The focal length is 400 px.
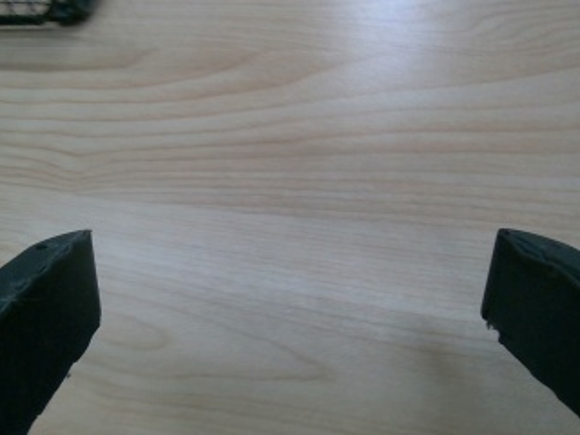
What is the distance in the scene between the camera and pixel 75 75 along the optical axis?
7.30 inches

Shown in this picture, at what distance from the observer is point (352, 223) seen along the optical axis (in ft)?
0.455

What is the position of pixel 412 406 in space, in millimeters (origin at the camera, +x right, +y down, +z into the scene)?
(33, 52, 110)

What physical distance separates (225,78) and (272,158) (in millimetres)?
51

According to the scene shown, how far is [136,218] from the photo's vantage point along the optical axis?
0.472 feet

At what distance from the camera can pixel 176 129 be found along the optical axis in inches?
6.46

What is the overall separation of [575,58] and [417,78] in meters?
0.063

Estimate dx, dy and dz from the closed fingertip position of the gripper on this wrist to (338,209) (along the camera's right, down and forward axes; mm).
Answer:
(18, -9, 29)

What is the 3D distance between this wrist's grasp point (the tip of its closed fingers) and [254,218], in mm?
32

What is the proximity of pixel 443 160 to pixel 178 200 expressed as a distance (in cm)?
9.9

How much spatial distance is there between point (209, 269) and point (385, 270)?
0.190ft

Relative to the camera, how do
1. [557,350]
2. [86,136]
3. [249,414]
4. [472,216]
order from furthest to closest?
1. [86,136]
2. [472,216]
3. [249,414]
4. [557,350]

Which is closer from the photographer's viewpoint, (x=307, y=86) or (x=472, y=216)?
(x=472, y=216)

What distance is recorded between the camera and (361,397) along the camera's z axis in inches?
4.39

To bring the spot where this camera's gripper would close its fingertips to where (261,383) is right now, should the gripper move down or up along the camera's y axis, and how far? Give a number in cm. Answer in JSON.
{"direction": "down", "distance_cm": 4.2}

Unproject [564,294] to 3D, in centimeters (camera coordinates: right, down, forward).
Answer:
(4.6, 1.3, 7.0)

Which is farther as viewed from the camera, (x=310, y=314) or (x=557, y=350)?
(x=310, y=314)

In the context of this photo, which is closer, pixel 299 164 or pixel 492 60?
pixel 299 164

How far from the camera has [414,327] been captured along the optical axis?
12.0 cm

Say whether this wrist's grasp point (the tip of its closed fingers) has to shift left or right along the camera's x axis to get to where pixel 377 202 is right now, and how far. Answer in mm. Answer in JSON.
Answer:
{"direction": "right", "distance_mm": 32}

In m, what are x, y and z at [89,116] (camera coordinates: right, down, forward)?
(-0.091, -0.046, 0.171)

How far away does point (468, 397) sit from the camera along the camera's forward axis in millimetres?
111

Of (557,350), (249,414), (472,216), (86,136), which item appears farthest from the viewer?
(86,136)

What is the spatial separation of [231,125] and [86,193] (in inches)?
2.54

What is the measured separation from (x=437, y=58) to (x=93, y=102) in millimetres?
155

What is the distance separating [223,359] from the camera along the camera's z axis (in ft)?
0.387

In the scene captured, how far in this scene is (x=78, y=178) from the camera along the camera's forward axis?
6.09 inches
